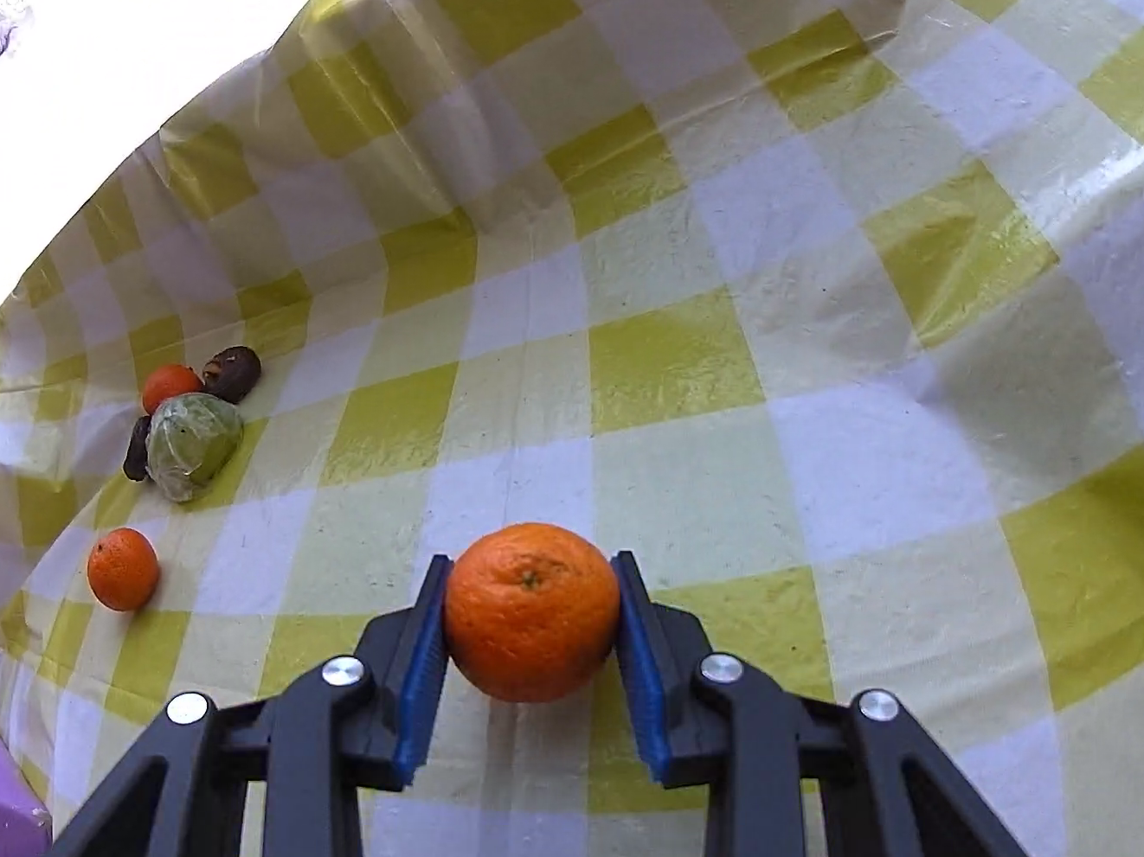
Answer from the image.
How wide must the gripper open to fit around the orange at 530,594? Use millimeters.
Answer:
35 mm
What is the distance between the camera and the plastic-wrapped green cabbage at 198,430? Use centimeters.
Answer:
23.4 cm
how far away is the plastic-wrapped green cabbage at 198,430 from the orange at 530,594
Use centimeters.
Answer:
22.3 cm
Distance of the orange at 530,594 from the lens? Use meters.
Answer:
0.097 m
